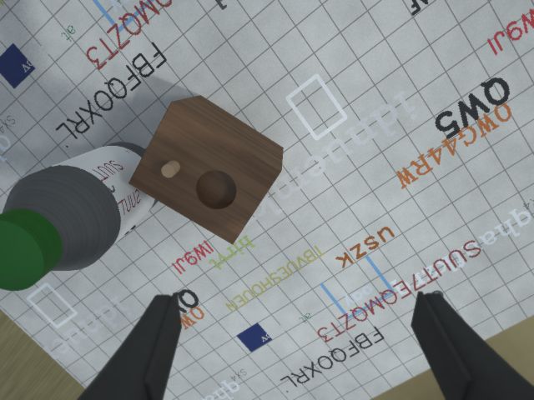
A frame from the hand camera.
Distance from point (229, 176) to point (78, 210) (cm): 7.1
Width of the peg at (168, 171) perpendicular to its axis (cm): 0.6
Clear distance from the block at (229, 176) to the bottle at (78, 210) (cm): 0.7
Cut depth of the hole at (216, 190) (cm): 0.8
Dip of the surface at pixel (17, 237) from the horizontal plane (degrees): 0
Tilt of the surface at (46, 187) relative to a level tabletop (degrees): 62
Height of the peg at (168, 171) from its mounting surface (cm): 0.9
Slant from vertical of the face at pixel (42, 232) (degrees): 0
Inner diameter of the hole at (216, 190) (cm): 2.0
